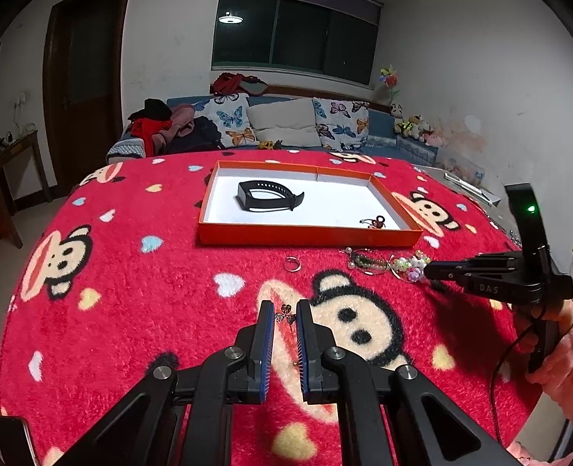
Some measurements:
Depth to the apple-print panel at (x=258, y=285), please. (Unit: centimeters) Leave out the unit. No apple-print panel visible.
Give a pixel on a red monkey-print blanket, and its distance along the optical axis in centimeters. (x=133, y=285), 20.3 centimetres
